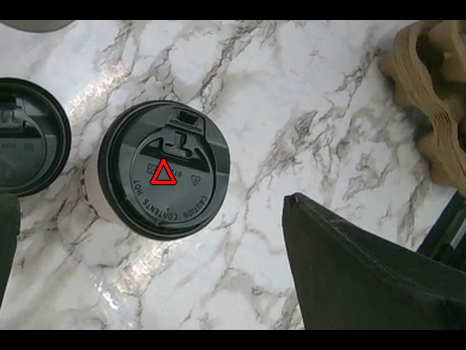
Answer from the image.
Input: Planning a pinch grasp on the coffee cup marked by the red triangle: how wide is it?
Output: 8.7 centimetres
